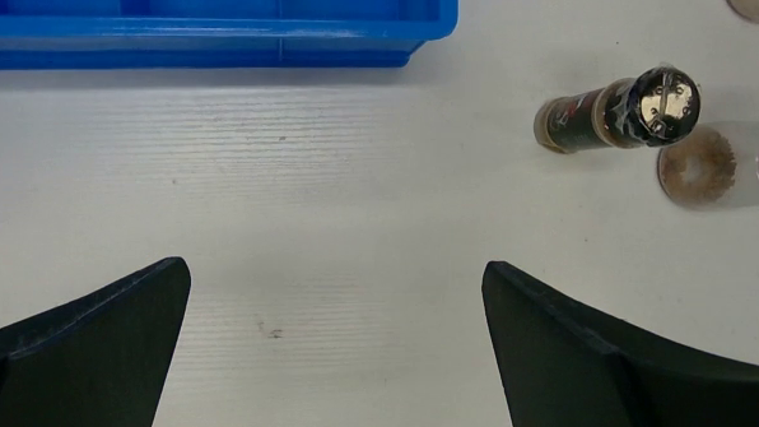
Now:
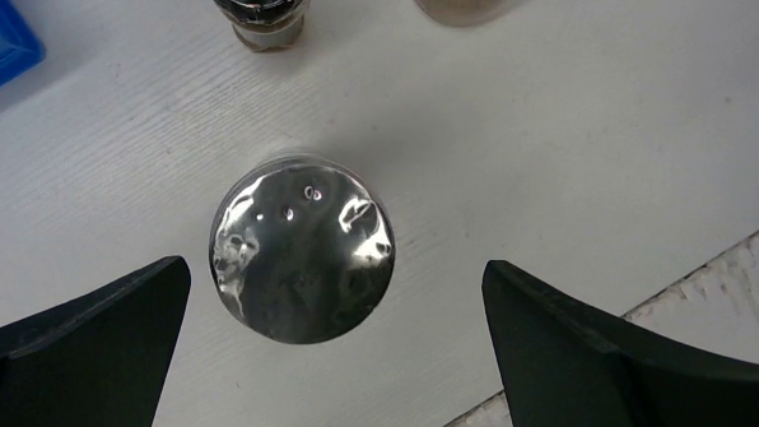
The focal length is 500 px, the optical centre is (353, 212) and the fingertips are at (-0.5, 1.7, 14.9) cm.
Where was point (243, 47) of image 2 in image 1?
[534, 135]
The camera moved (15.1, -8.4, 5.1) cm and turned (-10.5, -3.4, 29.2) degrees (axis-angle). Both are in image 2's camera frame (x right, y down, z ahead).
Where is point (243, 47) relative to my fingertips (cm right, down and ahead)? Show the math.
Same point in image 1: (534, 135)
Lens distortion: small
Corrected for the turn = (534, 135) rotated by (10.5, 3.4, -29.2) degrees = (489, -57)
Parallax in x = 489 - 243 = 246 px
Pixels from centre = 489 - 353 = 136 px
Depth = (focal length · move right - pixels from centre · move ahead) / parallax = (500 · 15.1 - 136 · 5.1) / 246 = (7550 - 693.6) / 246 = 6856.4 / 246 = 27.9 cm
Right of the camera = (x - centre x) · depth / focal length = (243 - 353) · 27.9 / 500 = -6.1 cm
Down from the camera = (y - centre y) · depth / focal length = (47 - 212) · 27.9 / 500 = -9.2 cm
From the fingertips = (right, down, depth) - fingertips = (-6.1, -9.2, 27.9) - (-0.5, 1.7, 14.9) = (-5.6, -10.9, 13.0) cm
Between the fingers? no
